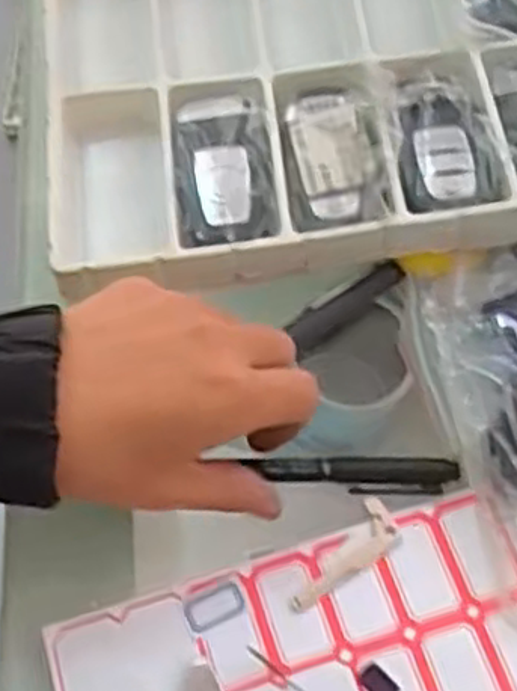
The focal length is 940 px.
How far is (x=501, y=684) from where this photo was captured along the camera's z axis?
0.34 m

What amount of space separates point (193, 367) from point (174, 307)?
0.082ft

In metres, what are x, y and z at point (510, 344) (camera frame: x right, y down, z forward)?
(0.096, -0.001, 0.366)

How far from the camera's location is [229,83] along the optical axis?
405mm

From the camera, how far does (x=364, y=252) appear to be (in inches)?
15.11

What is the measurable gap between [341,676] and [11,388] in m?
0.16

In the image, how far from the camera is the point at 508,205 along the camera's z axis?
0.37 m

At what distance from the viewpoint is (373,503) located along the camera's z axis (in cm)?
36.3

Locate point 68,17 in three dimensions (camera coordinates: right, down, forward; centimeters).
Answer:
(-9.0, -15.5, 42.5)

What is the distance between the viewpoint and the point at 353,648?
13.57 inches

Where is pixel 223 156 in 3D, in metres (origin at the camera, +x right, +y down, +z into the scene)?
(-0.015, -0.081, 0.394)

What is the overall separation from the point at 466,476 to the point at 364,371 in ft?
1.05

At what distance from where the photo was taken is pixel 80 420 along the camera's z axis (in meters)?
0.29

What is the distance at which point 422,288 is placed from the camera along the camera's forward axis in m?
0.39

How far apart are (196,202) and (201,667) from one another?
7.06 inches

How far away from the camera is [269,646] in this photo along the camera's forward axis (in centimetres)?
34.5
